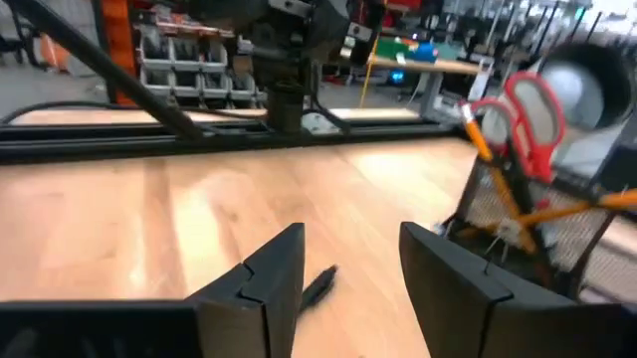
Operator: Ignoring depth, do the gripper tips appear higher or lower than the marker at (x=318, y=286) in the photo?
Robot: Higher.
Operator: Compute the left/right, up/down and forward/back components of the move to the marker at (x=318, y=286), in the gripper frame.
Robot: Left: 13 millimeters; down: 108 millimeters; forward: 108 millimeters.
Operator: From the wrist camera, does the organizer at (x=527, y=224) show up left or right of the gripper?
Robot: Right.
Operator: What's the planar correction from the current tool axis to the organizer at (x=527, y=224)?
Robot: Right: 163 millimeters; down: 72 millimeters.
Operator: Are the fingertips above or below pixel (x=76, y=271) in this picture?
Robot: Above.
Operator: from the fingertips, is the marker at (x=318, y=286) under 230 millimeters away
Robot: Yes.
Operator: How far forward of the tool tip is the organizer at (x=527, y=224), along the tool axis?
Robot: 142 millimeters.
